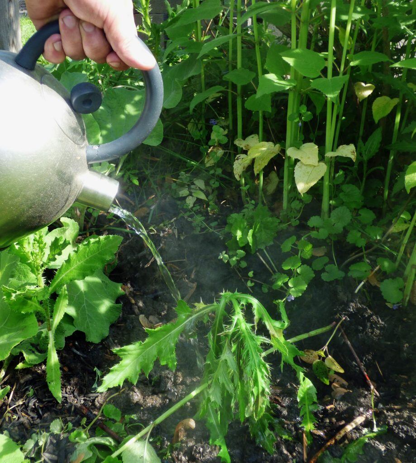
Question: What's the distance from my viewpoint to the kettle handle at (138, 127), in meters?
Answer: 0.764

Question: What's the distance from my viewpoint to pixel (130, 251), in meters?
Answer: 1.211

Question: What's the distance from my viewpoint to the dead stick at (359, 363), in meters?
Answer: 1.020

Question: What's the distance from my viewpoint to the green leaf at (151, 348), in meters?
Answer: 0.878

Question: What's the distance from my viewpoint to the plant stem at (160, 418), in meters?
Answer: 0.902

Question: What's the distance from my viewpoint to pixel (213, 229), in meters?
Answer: 1.216

